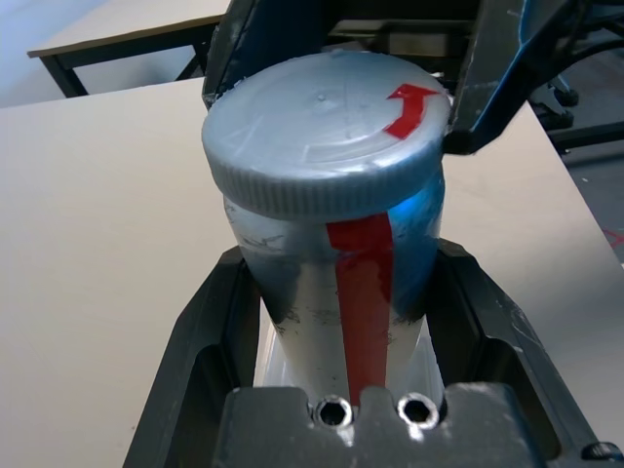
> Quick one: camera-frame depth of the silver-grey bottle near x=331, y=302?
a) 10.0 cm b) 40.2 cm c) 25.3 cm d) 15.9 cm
a
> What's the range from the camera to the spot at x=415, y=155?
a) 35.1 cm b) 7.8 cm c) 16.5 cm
b
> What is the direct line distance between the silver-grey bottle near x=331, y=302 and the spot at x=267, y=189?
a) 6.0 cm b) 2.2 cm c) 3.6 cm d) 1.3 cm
c
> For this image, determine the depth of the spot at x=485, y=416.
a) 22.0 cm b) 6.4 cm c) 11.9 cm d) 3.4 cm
b
